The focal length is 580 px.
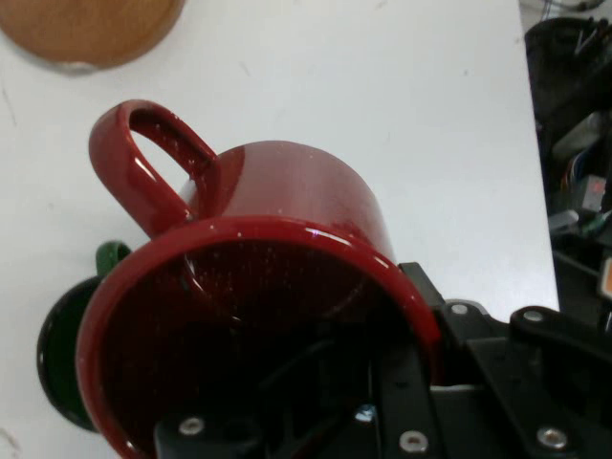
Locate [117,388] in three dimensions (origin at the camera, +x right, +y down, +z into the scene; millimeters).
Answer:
(-53, 45, 162)

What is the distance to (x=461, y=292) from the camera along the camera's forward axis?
406 mm

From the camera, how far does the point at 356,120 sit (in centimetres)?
42.6

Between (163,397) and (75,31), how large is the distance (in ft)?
1.10

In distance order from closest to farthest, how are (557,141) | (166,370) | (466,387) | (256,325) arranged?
(466,387) → (166,370) → (256,325) → (557,141)

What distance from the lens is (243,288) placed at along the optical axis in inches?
8.49

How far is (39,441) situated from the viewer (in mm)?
388

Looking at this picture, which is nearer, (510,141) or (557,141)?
(510,141)

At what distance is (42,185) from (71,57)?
0.09m

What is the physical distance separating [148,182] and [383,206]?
0.937 feet

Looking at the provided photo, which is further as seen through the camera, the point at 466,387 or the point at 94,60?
the point at 94,60

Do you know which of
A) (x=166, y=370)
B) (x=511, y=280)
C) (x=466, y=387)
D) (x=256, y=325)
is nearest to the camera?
(x=466, y=387)

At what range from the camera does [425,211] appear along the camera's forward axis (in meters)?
0.41

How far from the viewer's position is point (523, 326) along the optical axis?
14.2cm

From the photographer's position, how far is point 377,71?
1.417 feet

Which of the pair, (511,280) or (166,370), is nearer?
(166,370)

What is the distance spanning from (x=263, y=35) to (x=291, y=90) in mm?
47

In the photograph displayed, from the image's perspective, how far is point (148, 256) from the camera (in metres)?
0.13

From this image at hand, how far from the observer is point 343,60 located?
0.43 meters

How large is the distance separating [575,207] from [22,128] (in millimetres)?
631

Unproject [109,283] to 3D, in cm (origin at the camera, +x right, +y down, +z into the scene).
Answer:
(-4.7, 1.3, 13.8)

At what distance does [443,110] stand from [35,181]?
29.8 centimetres

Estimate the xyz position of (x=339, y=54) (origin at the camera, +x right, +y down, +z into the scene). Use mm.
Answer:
(25, -130, 434)
